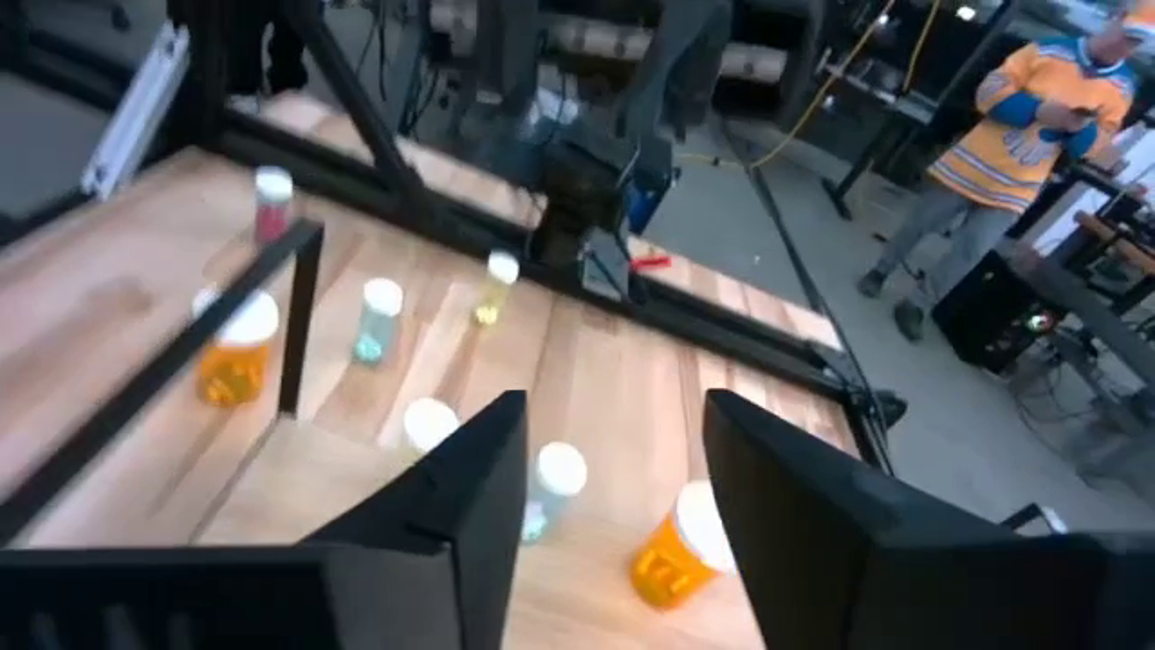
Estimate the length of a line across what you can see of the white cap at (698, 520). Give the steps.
True span ~ 4.2 cm
Endpoints: (687, 485), (713, 568)
Apparent span = sqrt((713 - 687)**2 + (568 - 485)**2) = 87 px
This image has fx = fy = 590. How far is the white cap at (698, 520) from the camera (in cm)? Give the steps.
Distance = focal length * true span / apparent span = 590 * 4.2 / 87 = 28.5 cm
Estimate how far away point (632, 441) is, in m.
0.489
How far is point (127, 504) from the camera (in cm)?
30.7
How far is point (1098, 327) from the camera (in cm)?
273.9
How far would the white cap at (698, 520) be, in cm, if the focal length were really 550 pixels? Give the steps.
Distance = focal length * true span / apparent span = 550 * 4.2 / 87 = 26.6 cm
